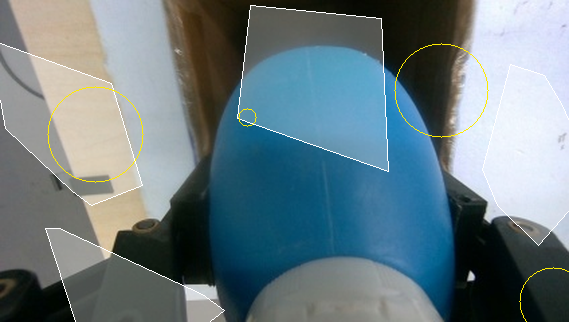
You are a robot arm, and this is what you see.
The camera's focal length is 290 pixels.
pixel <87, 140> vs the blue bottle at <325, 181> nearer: the blue bottle at <325, 181>
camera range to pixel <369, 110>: 7.7 centimeters
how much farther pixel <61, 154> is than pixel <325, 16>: 76.6 centimeters
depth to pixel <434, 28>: 11.1 centimeters
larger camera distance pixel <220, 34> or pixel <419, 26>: pixel <220, 34>
